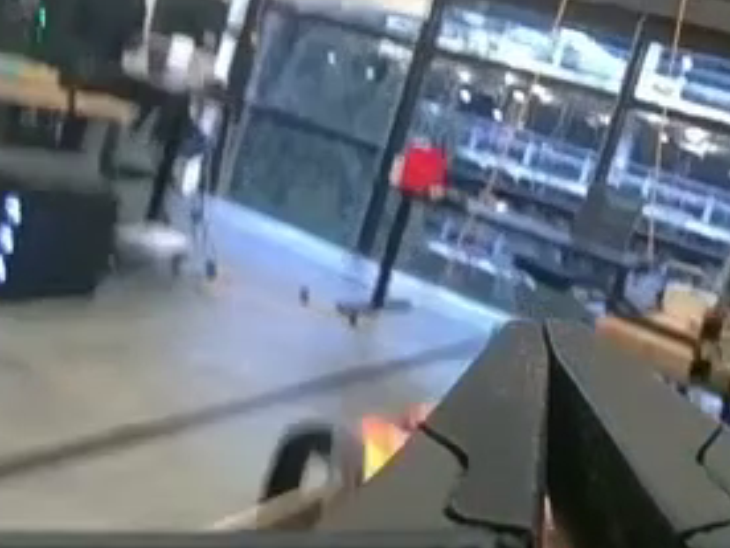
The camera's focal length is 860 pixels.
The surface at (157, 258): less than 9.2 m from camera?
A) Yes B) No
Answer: A
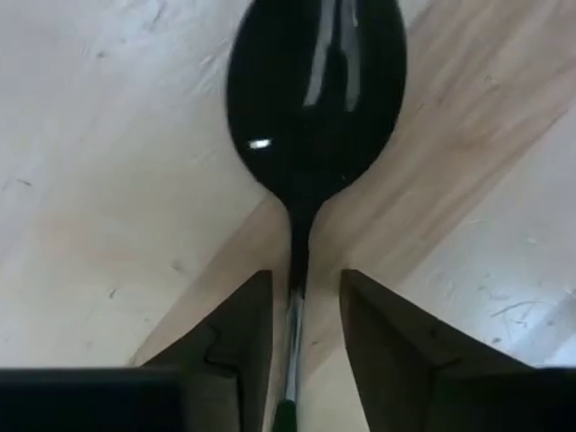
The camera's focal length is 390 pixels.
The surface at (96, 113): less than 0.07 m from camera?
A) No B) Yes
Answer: A
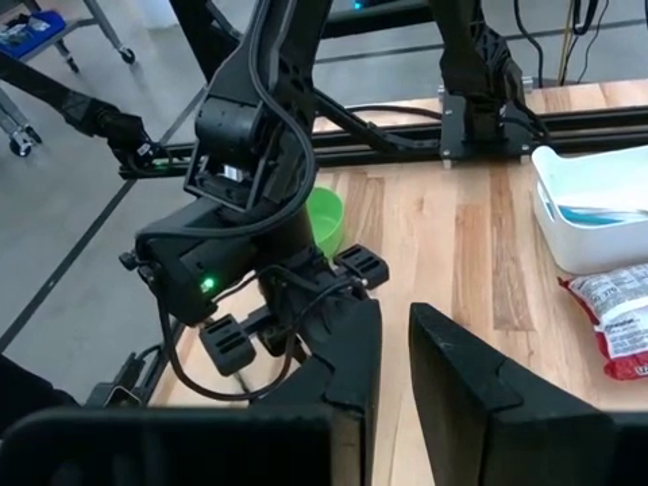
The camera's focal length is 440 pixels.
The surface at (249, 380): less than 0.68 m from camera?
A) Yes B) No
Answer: A
